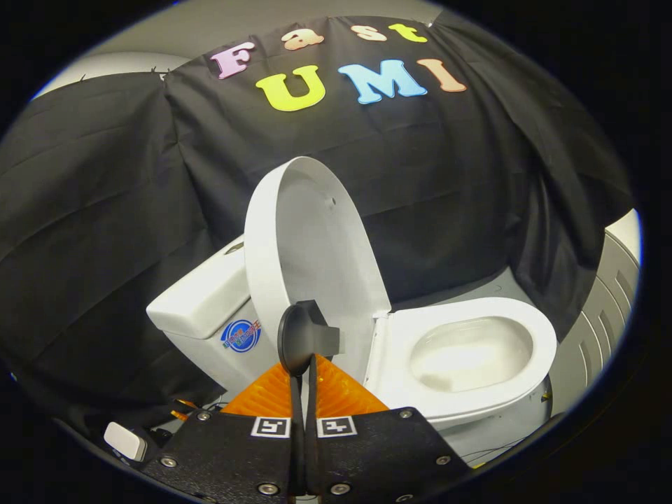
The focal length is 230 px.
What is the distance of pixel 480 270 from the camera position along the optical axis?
112.5 centimetres

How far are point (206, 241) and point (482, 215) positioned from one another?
54.57 inches

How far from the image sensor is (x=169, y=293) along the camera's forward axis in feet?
0.75

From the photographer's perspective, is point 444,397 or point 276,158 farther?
point 276,158

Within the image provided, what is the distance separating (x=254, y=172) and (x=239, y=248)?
71.9 cm

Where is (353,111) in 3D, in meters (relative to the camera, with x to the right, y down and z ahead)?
(0.105, -0.767, 0.901)

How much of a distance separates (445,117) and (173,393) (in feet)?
6.57

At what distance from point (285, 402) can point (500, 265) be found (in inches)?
57.09

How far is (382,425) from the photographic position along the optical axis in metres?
0.06

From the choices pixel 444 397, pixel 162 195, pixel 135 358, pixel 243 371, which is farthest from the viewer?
pixel 162 195

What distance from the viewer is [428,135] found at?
92.1 centimetres

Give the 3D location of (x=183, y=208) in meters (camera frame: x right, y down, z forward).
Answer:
(-0.664, -0.233, 0.839)

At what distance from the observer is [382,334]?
0.46 metres

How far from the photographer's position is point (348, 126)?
923 millimetres

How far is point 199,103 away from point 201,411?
4.373 feet

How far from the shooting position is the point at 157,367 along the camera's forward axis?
0.63 meters

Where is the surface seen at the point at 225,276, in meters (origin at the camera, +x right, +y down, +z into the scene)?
(-0.125, 0.032, 0.237)

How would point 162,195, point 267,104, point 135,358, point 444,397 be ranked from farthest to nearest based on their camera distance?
point 267,104 → point 162,195 → point 135,358 → point 444,397

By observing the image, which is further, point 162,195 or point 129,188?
point 162,195

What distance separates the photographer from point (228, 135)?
85.9 cm

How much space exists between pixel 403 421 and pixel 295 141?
3.637ft

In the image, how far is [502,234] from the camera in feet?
3.48

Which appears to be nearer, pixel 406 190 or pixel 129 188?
pixel 129 188
